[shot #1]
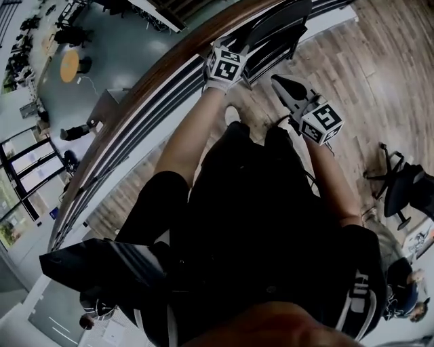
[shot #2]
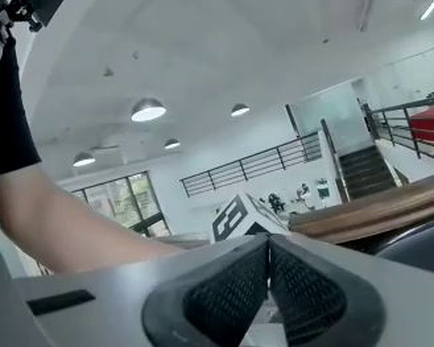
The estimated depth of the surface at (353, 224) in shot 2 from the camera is 25 centimetres.
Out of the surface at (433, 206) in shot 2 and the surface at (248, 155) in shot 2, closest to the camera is the surface at (433, 206) in shot 2.
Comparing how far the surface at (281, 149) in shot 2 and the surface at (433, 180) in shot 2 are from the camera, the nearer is the surface at (433, 180) in shot 2.
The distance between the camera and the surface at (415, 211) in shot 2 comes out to 20 centimetres.
